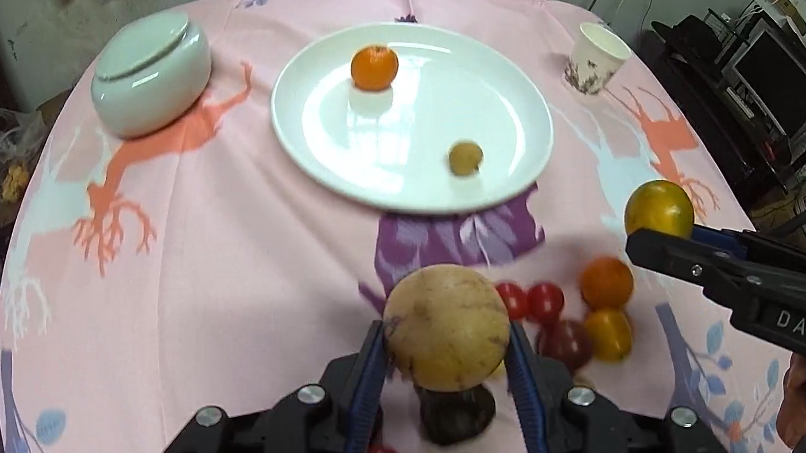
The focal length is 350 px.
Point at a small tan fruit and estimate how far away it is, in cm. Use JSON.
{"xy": [465, 157], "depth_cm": 27.6}
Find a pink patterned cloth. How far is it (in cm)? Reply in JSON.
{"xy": [216, 277], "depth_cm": 20.6}
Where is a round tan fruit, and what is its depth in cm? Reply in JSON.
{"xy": [446, 325], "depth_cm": 9.9}
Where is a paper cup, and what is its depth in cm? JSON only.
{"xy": [596, 57], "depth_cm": 34.3}
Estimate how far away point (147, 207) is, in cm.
21.1
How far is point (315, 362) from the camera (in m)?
0.202
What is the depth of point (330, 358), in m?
0.205
